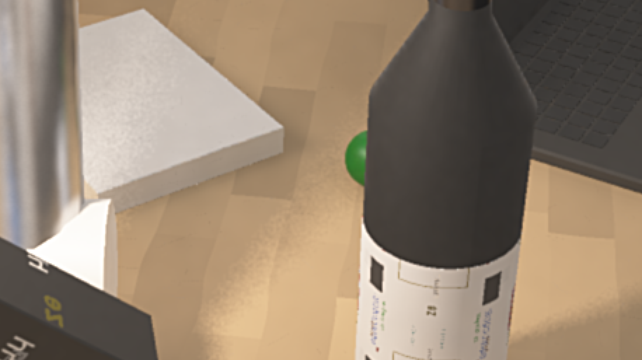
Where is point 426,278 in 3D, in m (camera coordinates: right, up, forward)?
(0.056, -0.052, 0.877)

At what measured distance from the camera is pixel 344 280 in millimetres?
1109

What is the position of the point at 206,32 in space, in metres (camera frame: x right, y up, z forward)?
(-0.096, 0.123, 1.373)

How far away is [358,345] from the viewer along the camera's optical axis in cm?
95.1

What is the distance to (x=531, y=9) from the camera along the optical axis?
1373mm

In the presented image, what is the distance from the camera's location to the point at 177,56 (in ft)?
4.25

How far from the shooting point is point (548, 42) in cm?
134.9

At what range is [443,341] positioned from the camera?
0.90m

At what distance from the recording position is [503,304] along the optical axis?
90.9cm

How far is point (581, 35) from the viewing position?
1.36m

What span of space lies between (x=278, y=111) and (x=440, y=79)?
0.46 meters

